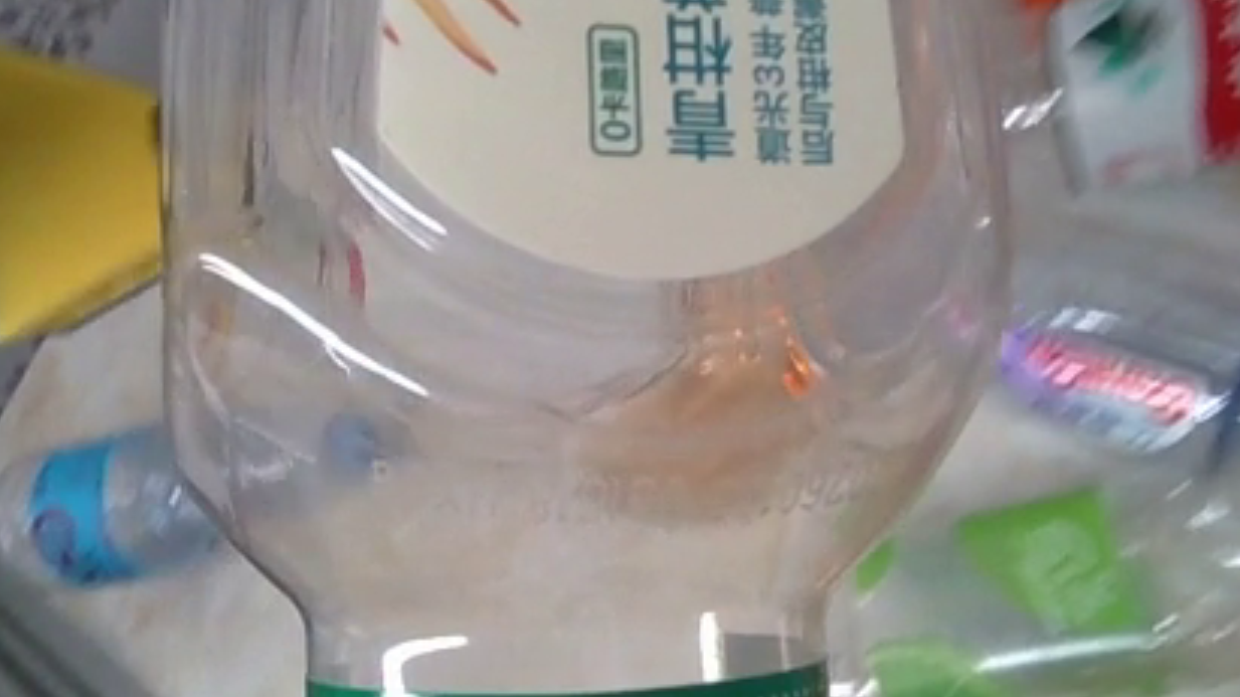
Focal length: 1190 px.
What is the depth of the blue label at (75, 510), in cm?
53.7
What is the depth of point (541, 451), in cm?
7.6
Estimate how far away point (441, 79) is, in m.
0.079
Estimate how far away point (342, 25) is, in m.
0.080
